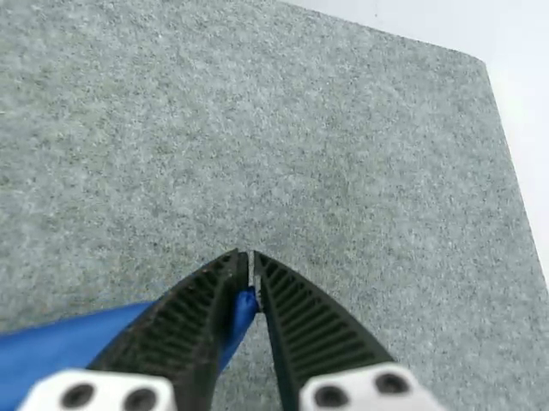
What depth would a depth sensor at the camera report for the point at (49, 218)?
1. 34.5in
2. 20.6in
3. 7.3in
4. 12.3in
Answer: 3
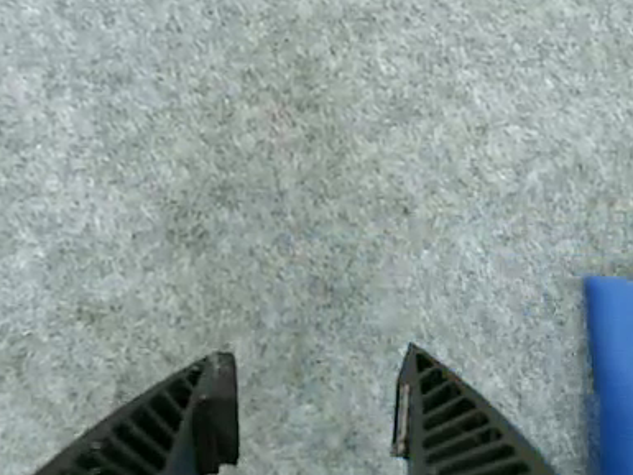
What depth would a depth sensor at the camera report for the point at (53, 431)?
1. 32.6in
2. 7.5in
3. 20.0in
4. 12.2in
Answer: 2
